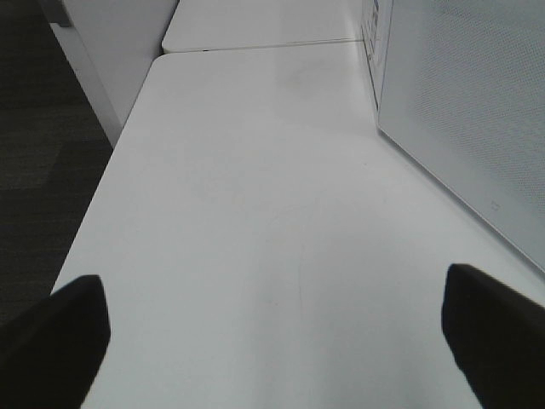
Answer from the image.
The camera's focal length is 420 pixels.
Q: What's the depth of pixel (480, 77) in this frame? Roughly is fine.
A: ~354mm
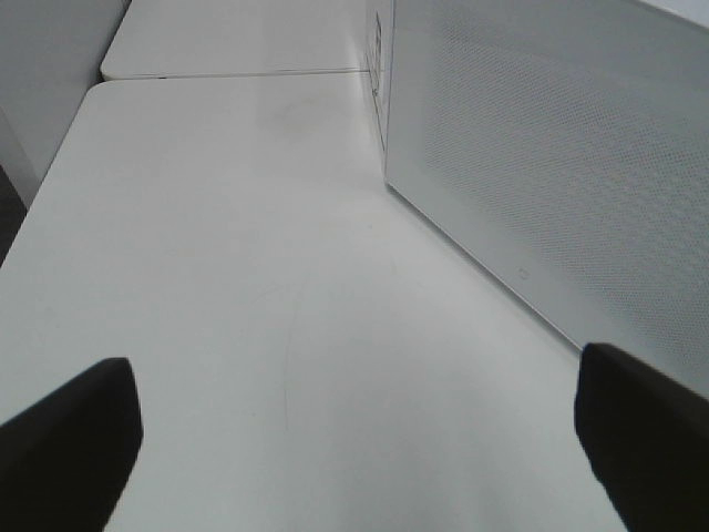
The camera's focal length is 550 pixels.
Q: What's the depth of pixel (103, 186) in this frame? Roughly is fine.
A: ~567mm
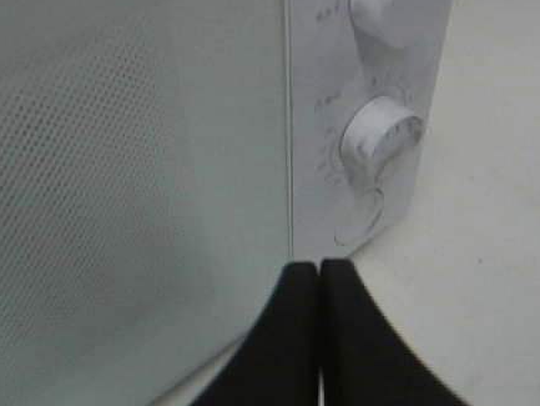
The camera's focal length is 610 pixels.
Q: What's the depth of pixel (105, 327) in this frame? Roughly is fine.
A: ~260mm
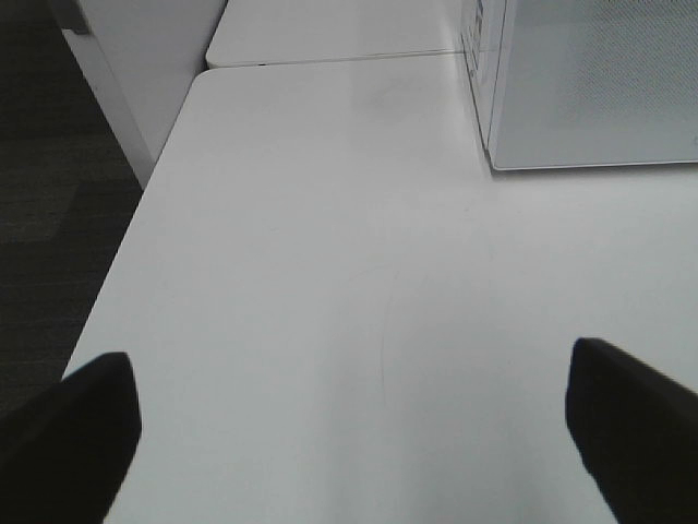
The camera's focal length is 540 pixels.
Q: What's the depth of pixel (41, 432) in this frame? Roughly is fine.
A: ~86mm
